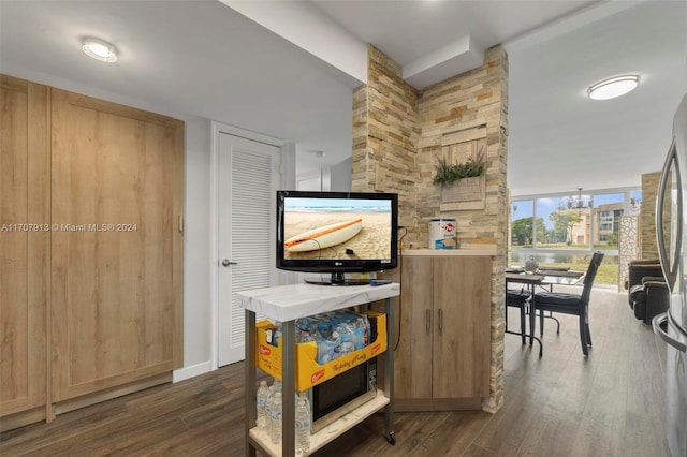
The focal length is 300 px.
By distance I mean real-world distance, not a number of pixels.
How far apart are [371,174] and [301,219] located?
24.5 inches

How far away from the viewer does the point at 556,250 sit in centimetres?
786

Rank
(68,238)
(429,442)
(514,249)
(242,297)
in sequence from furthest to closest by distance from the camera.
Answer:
1. (514,249)
2. (68,238)
3. (429,442)
4. (242,297)

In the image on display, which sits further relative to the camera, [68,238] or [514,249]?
[514,249]

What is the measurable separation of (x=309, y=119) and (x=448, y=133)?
4.19 ft

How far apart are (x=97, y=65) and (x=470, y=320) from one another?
297 cm

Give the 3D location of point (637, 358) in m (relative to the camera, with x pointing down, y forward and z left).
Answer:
(1.27, 2.91, -2.86)

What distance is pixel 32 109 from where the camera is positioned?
195 centimetres

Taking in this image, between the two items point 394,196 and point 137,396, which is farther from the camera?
point 137,396

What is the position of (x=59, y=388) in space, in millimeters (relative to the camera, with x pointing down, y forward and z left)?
(1090, 2025, 1929)

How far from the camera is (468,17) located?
5.85 ft

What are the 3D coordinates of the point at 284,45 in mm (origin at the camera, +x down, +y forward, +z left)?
(-1028, 1675, 329)

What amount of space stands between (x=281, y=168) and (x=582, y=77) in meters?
2.80

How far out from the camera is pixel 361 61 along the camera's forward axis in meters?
1.99

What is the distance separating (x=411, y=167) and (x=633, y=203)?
25.1ft

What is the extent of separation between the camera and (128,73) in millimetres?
2014

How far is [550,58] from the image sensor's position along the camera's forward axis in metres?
2.16

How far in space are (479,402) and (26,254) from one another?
3.18 metres

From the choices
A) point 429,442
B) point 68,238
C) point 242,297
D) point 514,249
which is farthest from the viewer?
point 514,249

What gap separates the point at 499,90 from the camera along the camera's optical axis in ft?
6.68

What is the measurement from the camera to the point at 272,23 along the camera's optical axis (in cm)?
155

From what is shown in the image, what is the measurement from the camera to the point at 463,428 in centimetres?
187

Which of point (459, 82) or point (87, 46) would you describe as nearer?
point (87, 46)
